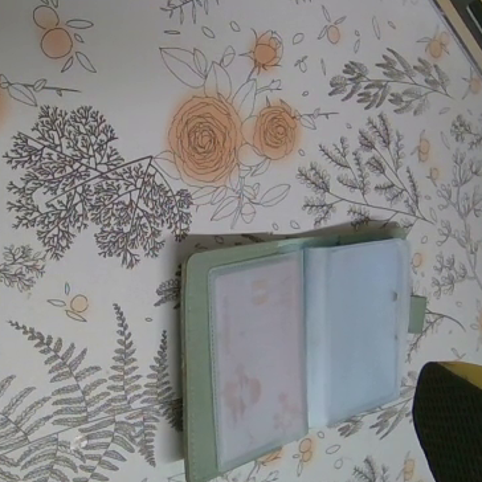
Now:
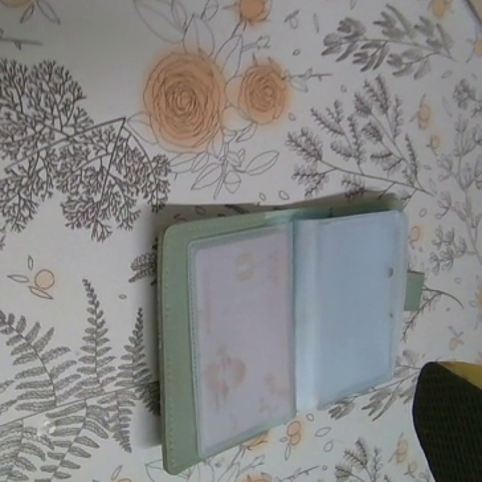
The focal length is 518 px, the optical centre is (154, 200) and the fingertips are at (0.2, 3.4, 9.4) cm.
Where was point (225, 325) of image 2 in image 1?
[242, 346]
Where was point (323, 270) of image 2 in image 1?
[332, 295]
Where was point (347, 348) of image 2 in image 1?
[355, 369]
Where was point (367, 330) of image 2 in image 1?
[374, 351]
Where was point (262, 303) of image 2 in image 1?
[276, 326]
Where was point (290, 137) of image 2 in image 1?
[300, 171]
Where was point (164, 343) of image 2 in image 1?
[187, 363]
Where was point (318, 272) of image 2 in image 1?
[328, 297]
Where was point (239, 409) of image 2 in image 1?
[255, 426]
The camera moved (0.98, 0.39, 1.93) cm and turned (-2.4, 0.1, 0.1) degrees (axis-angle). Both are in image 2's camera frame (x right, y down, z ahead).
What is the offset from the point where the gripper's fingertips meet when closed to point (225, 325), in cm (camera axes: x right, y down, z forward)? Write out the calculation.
In image 1: (242, 346)
Lens distortion: small
Corrected for the turn = (242, 346) rotated by (2.4, -0.1, -0.1) degrees = (240, 323)
Parallax in x = 240 - 225 = 15 px
Pixels from centre = 240 - 154 = 86 px
Depth = (focal length · move right - pixels from centre · move ahead) / parallax = (518 · 0.98 - 86 · 1.93) / 15 = (507.64 - 165.98) / 15 = 341.66 / 15 = 22.8 cm
Right of the camera = (x - centre x) · depth / focal length = (225 - 154) · 22.8 / 518 = 3.1 cm
Down from the camera = (y - centre y) · depth / focal length = (325 - 200) · 22.8 / 518 = 5.5 cm
From the fingertips = (right, down, depth) - fingertips = (3.1, 5.5, 22.8) - (0.2, 3.4, 9.4) = (2.9, 2.1, 13.4) cm
Would closing now pinch that exact spot? no
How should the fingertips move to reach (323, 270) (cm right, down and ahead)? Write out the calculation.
In image 1: (332, 295)
Lens distortion: small
Corrected for the turn = (332, 295) rotated by (2.4, -0.1, -0.1) degrees = (330, 272)
Parallax in x = 330 - 323 = 7 px, too small to triangulate
Estimated depth ≈ 24.8 cm
Right of the camera = (x - centre x) · depth / focal length = (323 - 154) · 24.8 / 518 = 8.1 cm
Down from the camera = (y - centre y) · depth / focal length = (270 - 200) · 24.8 / 518 = 3.4 cm
From the fingertips = (right, down, depth) - fingertips = (8.1, 3.4, 24.8) - (0.2, 3.4, 9.4) = (7.9, 0.0, 15.4) cm
Would closing now pinch that exact spot? no
